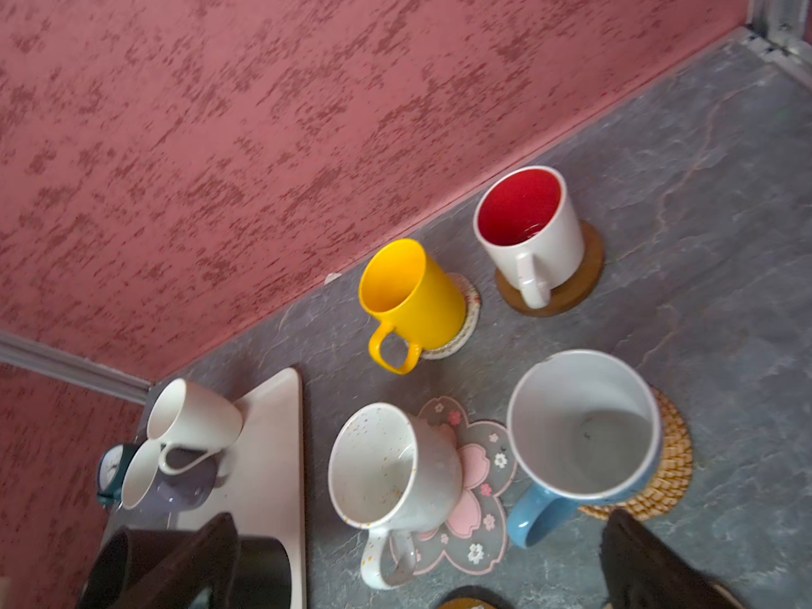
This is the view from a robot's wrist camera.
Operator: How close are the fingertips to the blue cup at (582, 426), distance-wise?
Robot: 0.246 m
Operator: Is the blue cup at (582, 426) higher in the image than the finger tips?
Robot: yes
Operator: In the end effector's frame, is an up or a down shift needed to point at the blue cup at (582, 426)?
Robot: down
